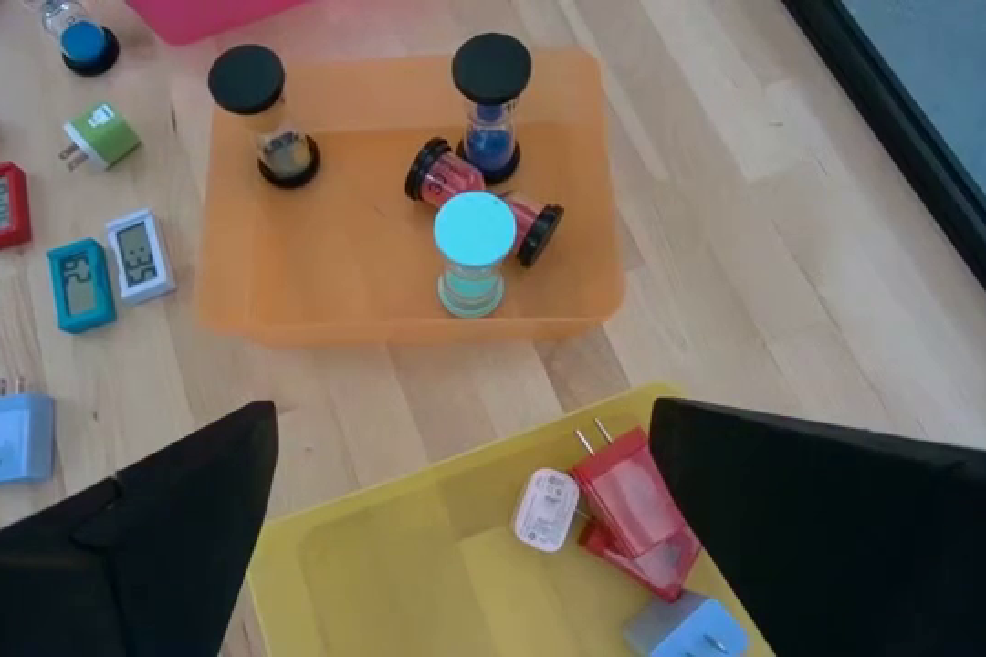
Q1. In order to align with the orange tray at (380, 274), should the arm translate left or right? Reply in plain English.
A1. Relative to the end effector, the orange tray at (380, 274) falls on the left.

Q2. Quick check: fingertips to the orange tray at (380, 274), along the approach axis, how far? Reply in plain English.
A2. Measured along the approach axis, the fingertips are short of the orange tray at (380, 274) by 31.1 cm.

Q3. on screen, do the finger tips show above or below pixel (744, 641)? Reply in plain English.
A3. The finger tips appear above pixel (744, 641) in the photo.

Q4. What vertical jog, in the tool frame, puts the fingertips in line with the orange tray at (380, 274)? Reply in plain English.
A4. The up/down offset of the orange tray at (380, 274) from the tool axis, in gripper coordinates, is 5.7 cm down.

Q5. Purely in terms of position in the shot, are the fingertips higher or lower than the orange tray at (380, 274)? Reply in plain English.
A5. The fingertips are lower in the shot.

